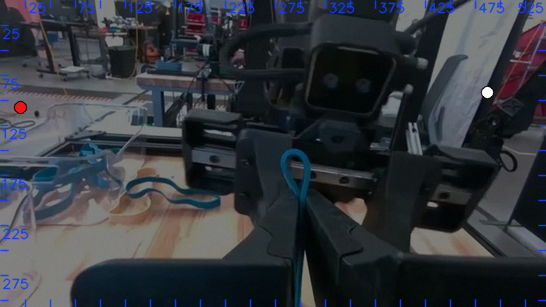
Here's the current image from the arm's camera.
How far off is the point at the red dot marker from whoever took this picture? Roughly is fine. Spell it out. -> Three hundred seventeen centimetres
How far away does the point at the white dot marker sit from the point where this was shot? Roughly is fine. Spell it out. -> One hundred ninety-seven centimetres
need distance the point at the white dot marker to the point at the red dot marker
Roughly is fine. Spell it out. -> Four hundred sixty-four centimetres
